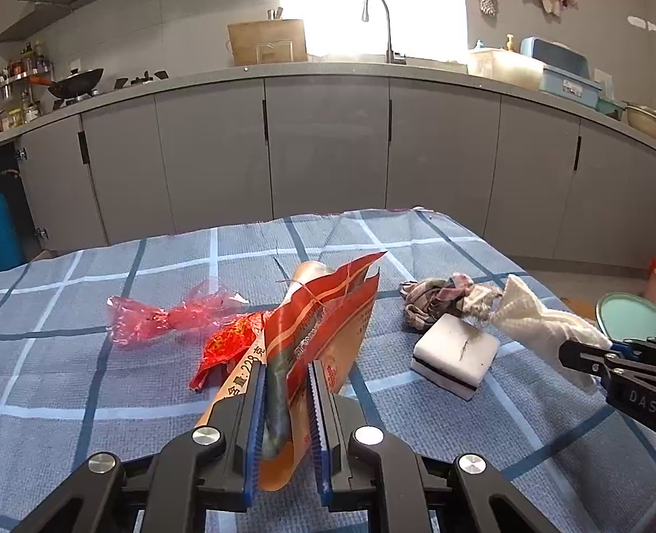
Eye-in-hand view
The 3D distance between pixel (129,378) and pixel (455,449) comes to 24.7cm.
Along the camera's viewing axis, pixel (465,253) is 42.4cm out.
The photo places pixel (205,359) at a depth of 22.1cm.
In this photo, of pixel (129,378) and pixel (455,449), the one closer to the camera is pixel (455,449).
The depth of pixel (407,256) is 41.3cm.
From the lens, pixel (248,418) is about 8.2cm away.
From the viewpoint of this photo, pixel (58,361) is 23.0cm away.
